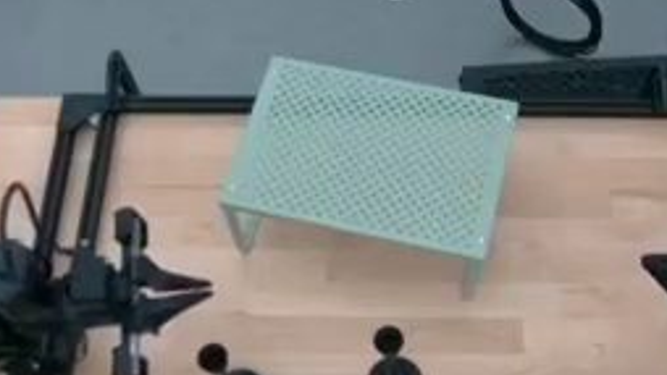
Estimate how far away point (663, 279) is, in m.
0.82
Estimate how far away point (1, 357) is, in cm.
91.0
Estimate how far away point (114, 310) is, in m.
0.84
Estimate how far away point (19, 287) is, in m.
0.79
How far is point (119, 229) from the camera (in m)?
0.86
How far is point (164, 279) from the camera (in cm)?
86.1
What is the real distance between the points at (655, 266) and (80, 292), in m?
0.55
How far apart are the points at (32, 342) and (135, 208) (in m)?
0.20
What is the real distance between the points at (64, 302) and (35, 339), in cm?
10.9
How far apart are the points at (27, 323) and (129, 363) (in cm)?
12.5
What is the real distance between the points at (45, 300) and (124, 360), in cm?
10.7
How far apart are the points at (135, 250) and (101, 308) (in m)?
0.09
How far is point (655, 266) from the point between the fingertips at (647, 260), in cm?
1.0
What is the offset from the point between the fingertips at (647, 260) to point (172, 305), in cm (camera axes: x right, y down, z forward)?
-47.3, 4.7, 4.0
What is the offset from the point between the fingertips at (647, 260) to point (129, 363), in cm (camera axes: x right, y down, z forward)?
-50.6, 10.1, 0.7
